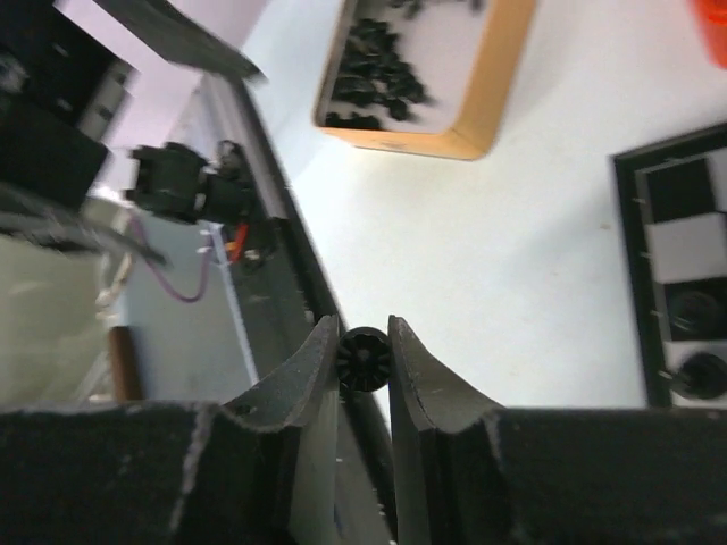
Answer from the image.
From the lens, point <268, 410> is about 2.9in away.
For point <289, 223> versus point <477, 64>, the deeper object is point <289, 223>.
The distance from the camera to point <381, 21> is 18.7in.
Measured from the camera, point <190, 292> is 27.4in away.
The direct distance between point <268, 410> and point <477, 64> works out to 12.7in.
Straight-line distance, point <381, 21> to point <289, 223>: 10.0in.
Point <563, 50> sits 13.4in from the camera.
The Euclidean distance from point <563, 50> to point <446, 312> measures 8.9in.
